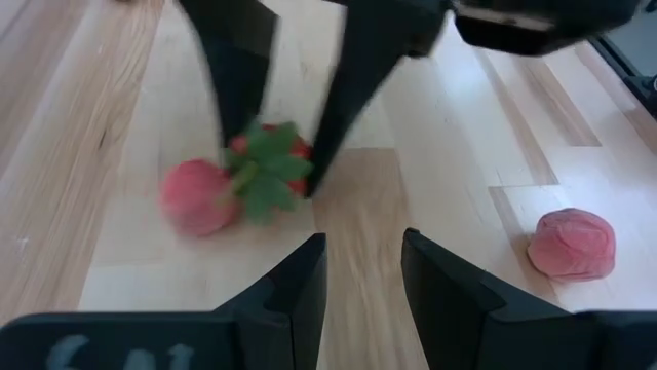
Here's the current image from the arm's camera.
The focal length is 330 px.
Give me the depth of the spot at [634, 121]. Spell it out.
twenty-two centimetres
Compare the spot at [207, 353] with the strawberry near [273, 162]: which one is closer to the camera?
the spot at [207, 353]
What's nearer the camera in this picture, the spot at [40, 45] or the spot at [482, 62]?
the spot at [40, 45]
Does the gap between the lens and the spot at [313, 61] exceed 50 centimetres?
no
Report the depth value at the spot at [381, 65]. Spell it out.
eleven centimetres
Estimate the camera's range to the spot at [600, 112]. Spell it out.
twenty-two centimetres
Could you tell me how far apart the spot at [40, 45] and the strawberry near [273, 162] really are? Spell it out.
seventeen centimetres
